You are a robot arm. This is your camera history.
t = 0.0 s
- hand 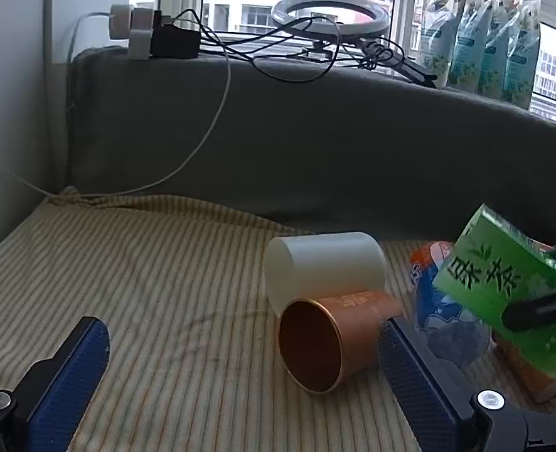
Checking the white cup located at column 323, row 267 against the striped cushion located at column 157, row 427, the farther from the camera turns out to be the white cup.
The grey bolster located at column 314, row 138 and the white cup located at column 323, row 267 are 9 in apart.
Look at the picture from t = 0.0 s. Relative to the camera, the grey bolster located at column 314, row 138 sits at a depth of 19 in.
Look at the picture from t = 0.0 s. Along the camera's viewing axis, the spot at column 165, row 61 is 18 in out.
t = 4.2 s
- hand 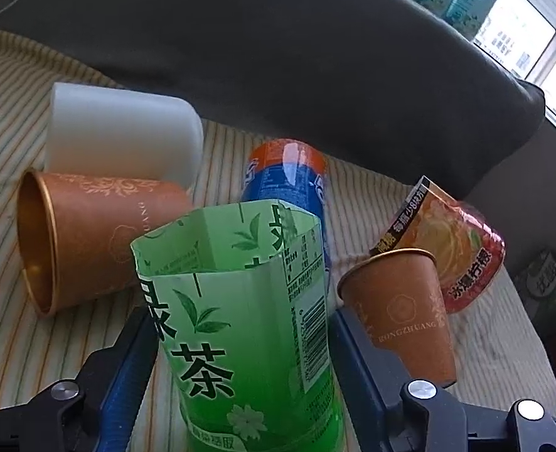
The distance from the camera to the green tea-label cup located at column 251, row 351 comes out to 4 in.
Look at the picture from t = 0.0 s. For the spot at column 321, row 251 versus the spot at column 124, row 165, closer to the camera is the spot at column 321, row 251.
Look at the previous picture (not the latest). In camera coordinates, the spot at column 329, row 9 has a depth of 31 in.
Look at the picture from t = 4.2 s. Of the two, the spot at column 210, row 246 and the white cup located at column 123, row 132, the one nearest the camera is the spot at column 210, row 246.
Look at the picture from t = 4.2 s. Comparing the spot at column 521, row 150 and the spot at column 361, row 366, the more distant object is the spot at column 521, row 150.
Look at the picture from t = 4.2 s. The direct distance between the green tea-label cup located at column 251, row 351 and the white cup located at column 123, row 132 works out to 6 in.
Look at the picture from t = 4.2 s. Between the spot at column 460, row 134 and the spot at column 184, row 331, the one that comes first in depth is the spot at column 184, row 331.
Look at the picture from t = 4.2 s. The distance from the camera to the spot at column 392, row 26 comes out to 15 in.
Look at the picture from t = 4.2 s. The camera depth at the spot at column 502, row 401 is 11 in.
